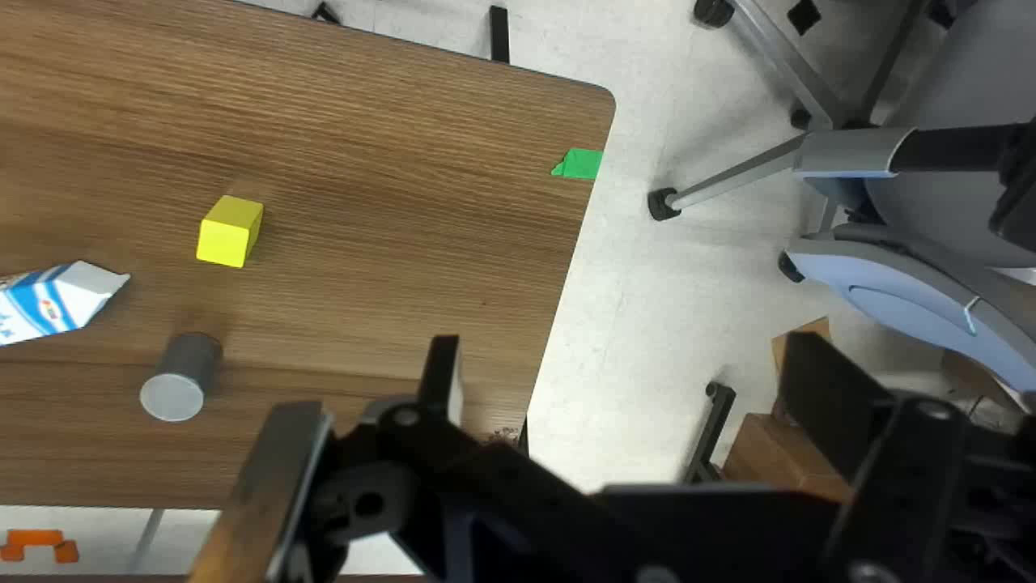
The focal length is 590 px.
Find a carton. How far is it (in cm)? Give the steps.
Location: (52, 303)
Edges: (54, 267), (69, 331)
Span in the image = √((69 - 54)² + (331 - 267)²) = 66 px
Physical span ≈ 4.8 cm
Depth = focal length · physical span / span in the image = 590 · 4.8 / 66 = 42.9 cm
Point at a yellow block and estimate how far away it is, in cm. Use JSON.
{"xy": [230, 232], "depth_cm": 38.6}
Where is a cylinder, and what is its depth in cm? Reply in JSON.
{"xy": [179, 378], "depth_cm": 42.9}
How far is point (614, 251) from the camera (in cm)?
130.8
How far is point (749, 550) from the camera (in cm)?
8.4
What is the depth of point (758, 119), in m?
1.244
